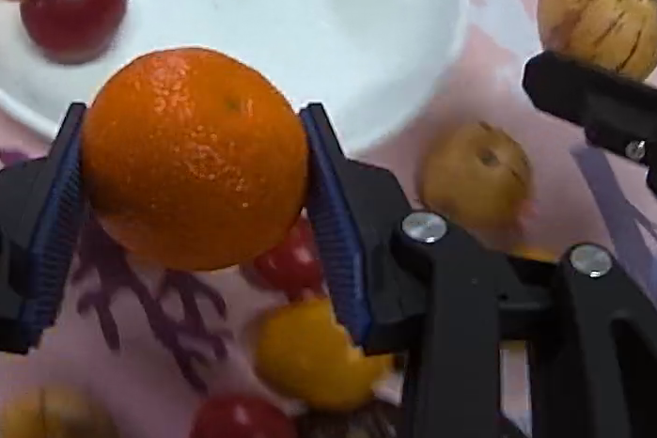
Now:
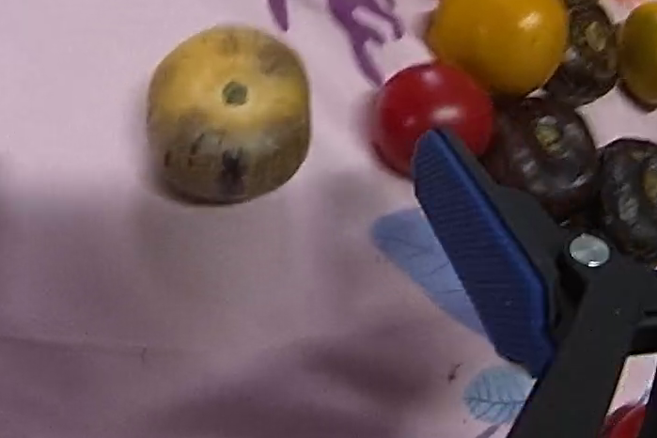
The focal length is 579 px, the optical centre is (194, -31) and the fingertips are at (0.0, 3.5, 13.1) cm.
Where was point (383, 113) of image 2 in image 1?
[197, 431]
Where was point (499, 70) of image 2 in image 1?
[316, 391]
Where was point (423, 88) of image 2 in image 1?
[233, 421]
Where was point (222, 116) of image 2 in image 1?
out of view
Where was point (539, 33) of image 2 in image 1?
[354, 369]
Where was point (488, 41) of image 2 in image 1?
[307, 368]
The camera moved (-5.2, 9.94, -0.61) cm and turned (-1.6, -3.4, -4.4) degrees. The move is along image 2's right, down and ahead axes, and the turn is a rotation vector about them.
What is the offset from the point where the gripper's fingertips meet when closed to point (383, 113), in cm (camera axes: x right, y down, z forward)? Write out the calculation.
In image 1: (197, 431)
Lens distortion: too large to triangulate
Depth ≈ 14.0 cm
Right of the camera ≈ 4.9 cm
Down from the camera ≈ 3.7 cm
Offset = (right, down, depth) - fingertips = (4.9, 3.7, 14.0) - (0.0, 3.5, 13.1) = (4.9, 0.2, 0.9) cm
Would the fingertips close on that exact spot? maybe
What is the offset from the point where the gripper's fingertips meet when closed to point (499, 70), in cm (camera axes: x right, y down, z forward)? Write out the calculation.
In image 1: (316, 391)
Lens distortion: too large to triangulate
Depth ≈ 14.4 cm
Right of the camera ≈ 8.5 cm
Down from the camera ≈ 2.9 cm
Offset = (right, down, depth) - fingertips = (8.5, 2.9, 14.4) - (0.0, 3.5, 13.1) = (8.5, -0.6, 1.3) cm
Would the fingertips close on that exact spot? no
